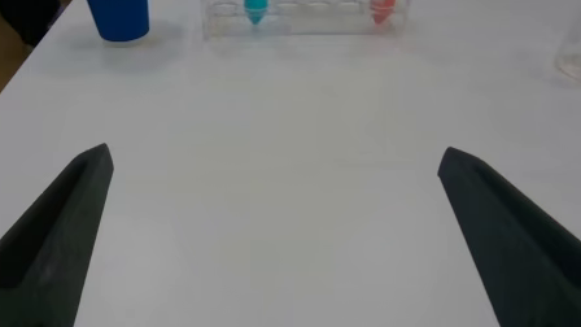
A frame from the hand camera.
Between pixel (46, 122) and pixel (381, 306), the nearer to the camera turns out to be pixel (381, 306).
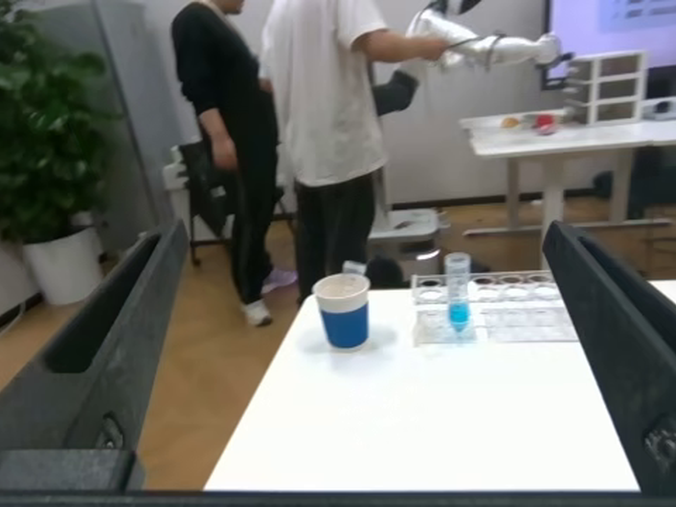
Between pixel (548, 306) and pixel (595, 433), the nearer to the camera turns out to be pixel (595, 433).
